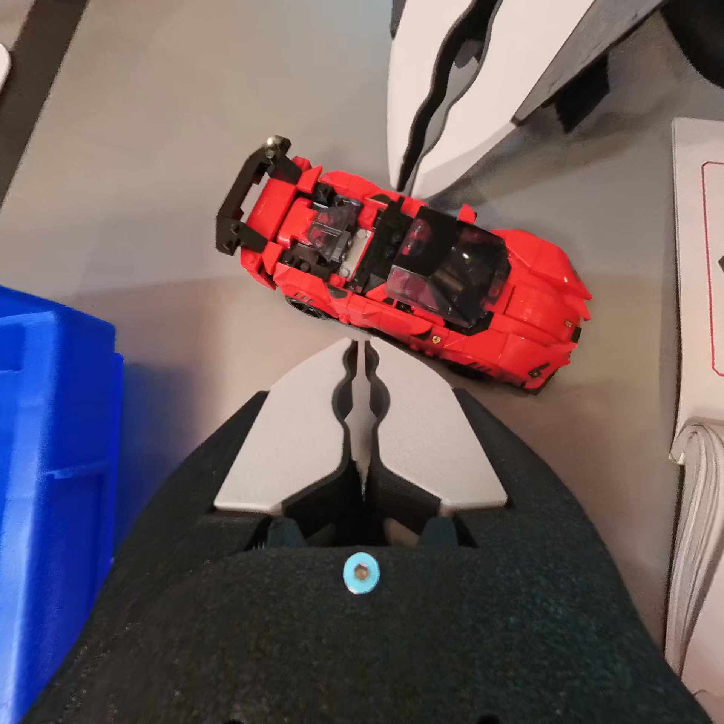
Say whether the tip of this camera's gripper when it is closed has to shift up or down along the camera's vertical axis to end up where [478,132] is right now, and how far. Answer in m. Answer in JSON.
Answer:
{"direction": "up", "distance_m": 0.086}

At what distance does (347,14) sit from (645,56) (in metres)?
0.193

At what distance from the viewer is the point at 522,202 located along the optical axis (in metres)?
0.176

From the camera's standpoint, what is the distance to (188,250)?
18.8 cm

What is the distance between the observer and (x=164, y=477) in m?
0.163

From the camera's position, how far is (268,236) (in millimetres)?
149

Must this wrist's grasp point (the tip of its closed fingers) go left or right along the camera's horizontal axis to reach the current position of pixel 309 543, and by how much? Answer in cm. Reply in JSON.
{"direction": "left", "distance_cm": 2.6}

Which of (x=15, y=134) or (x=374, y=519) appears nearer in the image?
(x=374, y=519)

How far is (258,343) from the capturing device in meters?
0.174

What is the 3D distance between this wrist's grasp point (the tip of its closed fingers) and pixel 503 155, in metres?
0.148

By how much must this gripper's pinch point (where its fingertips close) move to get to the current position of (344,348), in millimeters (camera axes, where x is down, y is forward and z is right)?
(3, -27, -6)

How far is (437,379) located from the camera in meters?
0.100

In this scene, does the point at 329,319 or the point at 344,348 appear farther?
the point at 329,319

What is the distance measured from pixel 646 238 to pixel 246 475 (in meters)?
0.226

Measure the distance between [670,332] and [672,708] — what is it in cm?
17.6

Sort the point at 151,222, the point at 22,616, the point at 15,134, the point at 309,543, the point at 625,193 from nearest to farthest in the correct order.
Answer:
1. the point at 22,616
2. the point at 309,543
3. the point at 625,193
4. the point at 151,222
5. the point at 15,134

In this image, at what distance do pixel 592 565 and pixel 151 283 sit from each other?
0.231 meters

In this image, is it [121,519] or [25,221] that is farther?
[25,221]

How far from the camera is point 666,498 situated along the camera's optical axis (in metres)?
0.142

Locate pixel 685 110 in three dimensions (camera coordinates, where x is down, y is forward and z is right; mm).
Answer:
(-147, 178, 189)

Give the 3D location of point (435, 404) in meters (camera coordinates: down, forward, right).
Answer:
(0.012, 0.090, 0.022)

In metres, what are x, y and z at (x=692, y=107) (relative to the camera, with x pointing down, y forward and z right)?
(-0.149, 0.178, 0.193)

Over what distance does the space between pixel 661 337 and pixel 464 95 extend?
0.494ft

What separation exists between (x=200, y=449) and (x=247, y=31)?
0.966ft

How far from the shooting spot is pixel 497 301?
138 millimetres

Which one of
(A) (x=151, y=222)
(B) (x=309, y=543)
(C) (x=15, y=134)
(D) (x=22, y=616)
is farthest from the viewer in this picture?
(C) (x=15, y=134)

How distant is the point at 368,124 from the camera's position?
0.636 feet
